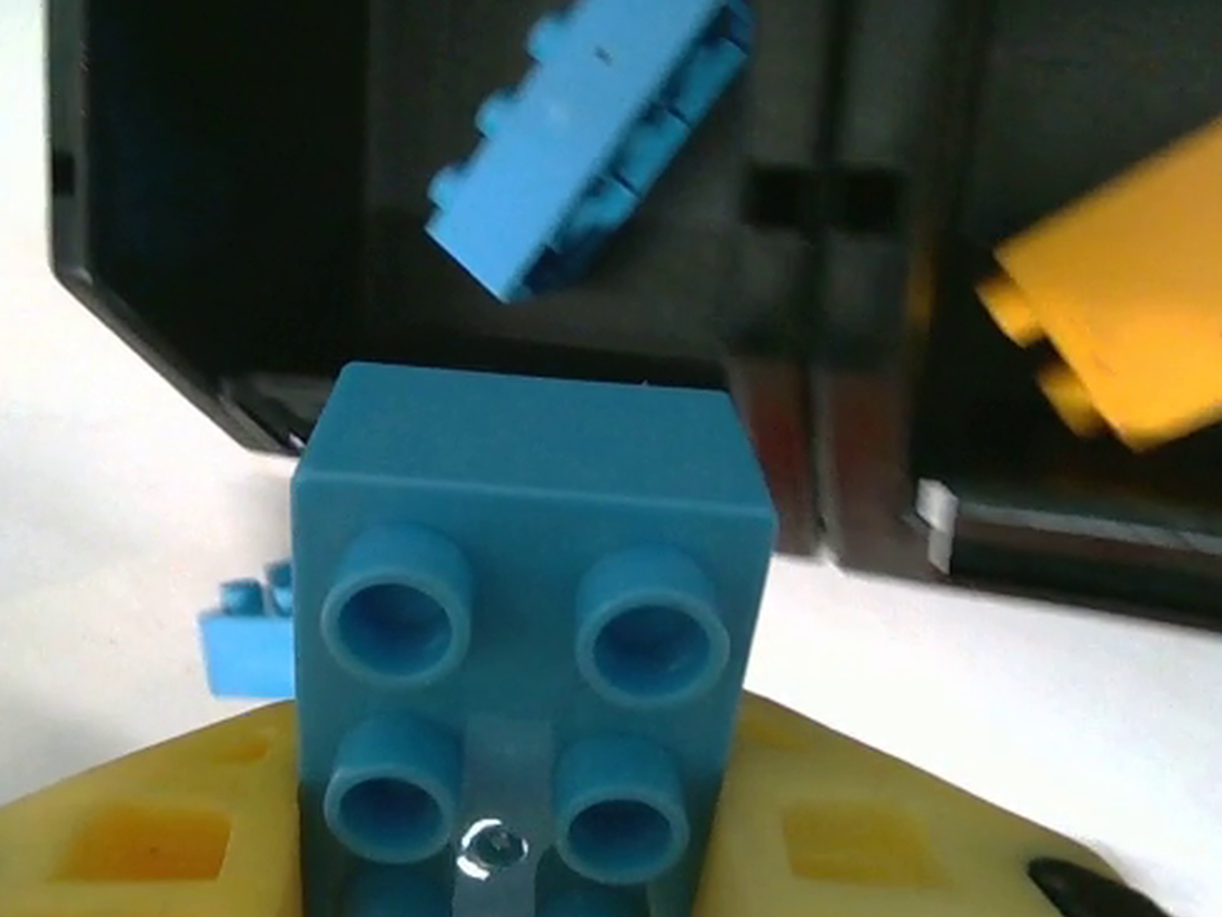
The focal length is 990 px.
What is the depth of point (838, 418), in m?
0.12
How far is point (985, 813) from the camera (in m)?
0.07
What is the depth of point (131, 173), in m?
0.16
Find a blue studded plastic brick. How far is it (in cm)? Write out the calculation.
Pixel: (531, 558)
Edges: (298, 680), (740, 680)
Span in pixels = 740 - 298 = 442 px
Physical span ~ 3.1 cm
Distance = focal length * physical span / span in pixels = 990 * 3.1 / 442 = 6.9 cm
